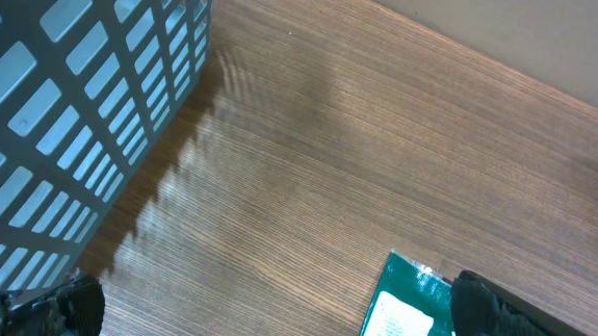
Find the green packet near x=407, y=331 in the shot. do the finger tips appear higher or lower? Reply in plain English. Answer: In the shot, the finger tips appear higher than the green packet near x=407, y=331.
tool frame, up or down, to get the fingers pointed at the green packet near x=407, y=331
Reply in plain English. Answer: For pointing at the green packet near x=407, y=331, the required vertical shift in the tool frame is down.
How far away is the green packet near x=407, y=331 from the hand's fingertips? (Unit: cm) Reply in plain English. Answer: Distance from the claw tips to the green packet near x=407, y=331 is estimated at 25.9 cm.
